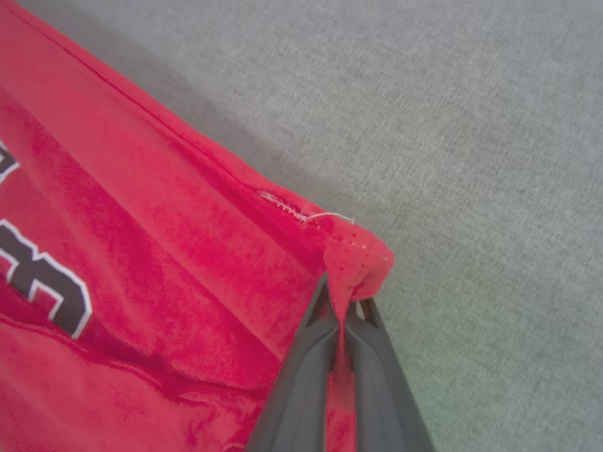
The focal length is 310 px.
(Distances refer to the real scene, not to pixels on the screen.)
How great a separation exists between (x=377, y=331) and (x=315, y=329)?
0.59 inches

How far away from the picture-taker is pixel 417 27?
173 millimetres

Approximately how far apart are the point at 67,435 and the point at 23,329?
0.173 ft

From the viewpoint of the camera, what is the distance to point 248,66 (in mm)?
181

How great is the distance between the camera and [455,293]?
129mm

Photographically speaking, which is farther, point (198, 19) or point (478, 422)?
point (198, 19)

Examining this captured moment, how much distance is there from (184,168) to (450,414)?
0.532 ft

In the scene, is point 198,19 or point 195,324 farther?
point 198,19

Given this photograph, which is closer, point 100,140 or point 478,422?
point 478,422

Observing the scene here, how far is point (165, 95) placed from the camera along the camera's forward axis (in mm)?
184

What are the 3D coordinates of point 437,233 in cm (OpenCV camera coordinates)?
(6.3, 0.3, 13.7)

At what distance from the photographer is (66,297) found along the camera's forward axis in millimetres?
156

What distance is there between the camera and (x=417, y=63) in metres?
0.165

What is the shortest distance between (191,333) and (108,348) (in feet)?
0.129

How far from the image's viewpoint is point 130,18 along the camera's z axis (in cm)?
20.7

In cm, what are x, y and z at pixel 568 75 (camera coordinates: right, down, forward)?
(14.1, -8.1, 15.2)

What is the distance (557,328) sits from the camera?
0.389 feet

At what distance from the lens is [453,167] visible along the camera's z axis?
0.145 m

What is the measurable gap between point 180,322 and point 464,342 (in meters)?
0.125

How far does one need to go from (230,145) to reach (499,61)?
14.9cm

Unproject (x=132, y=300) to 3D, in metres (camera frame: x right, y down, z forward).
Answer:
(-0.076, 0.034, 0.148)
